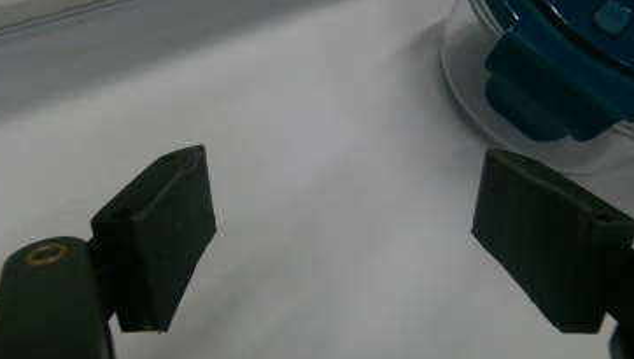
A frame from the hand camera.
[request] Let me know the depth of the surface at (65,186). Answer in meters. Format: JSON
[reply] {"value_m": 0.15}
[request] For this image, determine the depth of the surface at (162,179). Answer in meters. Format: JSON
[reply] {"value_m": 0.08}
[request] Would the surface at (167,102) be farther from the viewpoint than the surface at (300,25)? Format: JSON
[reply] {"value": false}
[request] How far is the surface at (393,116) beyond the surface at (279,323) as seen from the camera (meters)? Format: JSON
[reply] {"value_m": 0.06}
